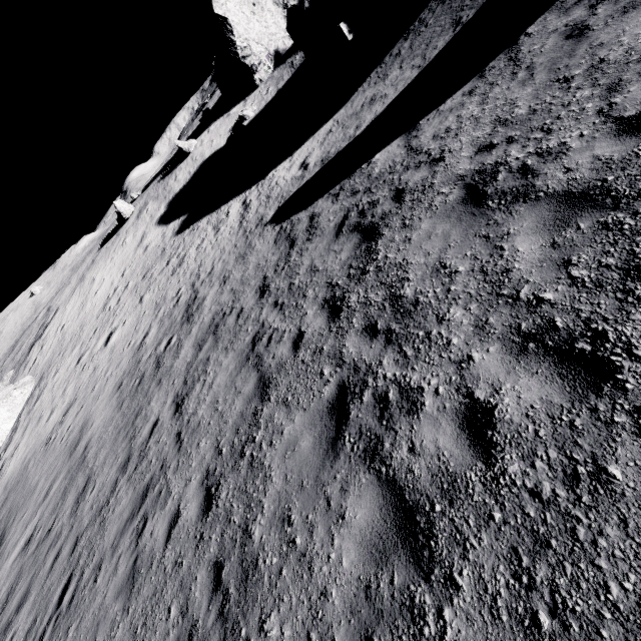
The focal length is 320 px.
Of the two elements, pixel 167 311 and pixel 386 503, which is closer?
pixel 386 503

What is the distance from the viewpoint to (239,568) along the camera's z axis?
4227 mm

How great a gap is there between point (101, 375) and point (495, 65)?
2000 centimetres

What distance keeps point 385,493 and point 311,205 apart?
10395mm

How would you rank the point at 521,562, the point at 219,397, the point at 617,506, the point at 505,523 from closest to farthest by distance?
1. the point at 617,506
2. the point at 521,562
3. the point at 505,523
4. the point at 219,397

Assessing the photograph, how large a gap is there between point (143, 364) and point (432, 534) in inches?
543

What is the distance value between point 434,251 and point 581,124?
2570 millimetres

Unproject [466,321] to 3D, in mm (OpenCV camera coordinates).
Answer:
(1804, 6, 3967)

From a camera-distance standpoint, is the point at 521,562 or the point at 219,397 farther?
the point at 219,397

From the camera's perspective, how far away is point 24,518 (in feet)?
39.9

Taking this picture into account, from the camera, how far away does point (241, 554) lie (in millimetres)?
4344

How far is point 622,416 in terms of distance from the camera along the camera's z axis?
2.41 m

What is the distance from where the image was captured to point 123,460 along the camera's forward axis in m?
9.47

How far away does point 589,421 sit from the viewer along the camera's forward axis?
2535mm

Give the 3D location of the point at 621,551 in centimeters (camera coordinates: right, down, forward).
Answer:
(191, 146, 203)

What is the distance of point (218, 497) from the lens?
547 cm

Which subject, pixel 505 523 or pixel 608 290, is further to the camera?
pixel 608 290

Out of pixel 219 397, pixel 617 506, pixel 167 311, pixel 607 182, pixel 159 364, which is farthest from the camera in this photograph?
pixel 167 311

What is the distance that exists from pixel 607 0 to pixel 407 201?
4.87m

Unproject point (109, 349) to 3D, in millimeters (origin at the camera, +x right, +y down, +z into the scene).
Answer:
(-12056, 1632, 18328)

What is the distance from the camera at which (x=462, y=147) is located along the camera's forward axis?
6.64 m

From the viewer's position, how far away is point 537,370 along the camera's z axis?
3.04 meters

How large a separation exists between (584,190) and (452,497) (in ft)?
12.6
